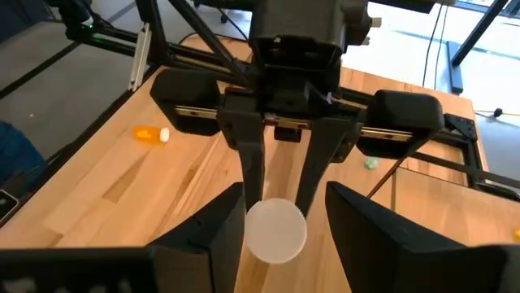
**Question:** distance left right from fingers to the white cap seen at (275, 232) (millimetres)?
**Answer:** I need to move sideways to line up with the white cap seen at (275, 232), and the move is 7 mm left.

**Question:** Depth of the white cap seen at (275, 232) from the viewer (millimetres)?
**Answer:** From where the picture was taken, the white cap seen at (275, 232) is about 112 mm away.

